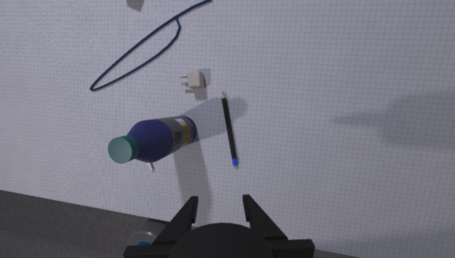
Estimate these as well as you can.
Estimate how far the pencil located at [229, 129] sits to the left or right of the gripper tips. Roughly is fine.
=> Just about 2 centimetres right.
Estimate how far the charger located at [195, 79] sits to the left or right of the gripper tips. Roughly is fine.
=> Just about 4 centimetres left.
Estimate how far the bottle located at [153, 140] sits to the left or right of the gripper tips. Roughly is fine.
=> Just about 8 centimetres left.
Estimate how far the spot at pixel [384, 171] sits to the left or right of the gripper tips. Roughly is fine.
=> Just about 28 centimetres right.
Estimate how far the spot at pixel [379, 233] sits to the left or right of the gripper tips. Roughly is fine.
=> Just about 28 centimetres right.
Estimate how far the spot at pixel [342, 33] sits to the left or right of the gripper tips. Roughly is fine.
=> Just about 20 centimetres right.
